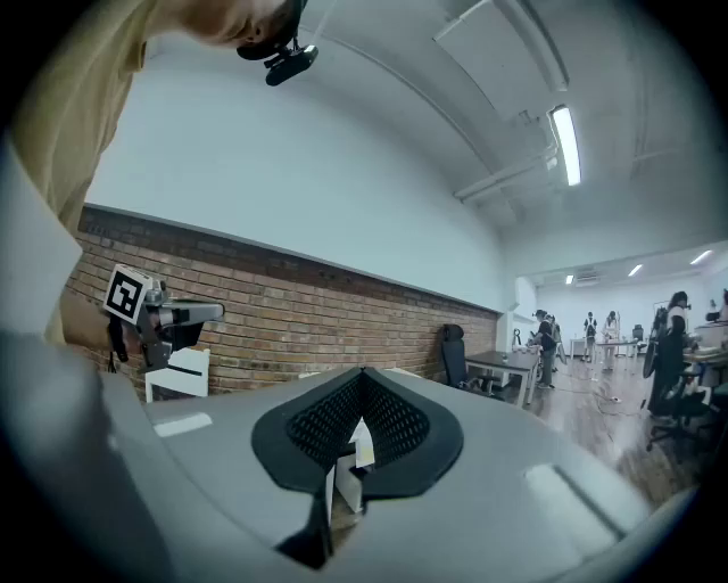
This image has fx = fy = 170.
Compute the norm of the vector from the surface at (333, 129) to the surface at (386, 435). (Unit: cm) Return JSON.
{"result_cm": 157.2}
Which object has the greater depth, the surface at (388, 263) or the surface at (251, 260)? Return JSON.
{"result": "surface at (388, 263)"}
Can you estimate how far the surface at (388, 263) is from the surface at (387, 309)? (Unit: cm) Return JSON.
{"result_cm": 36.3}
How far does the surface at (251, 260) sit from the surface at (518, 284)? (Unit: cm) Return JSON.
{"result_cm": 379.9}
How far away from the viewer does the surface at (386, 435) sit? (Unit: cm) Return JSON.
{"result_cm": 8.1}
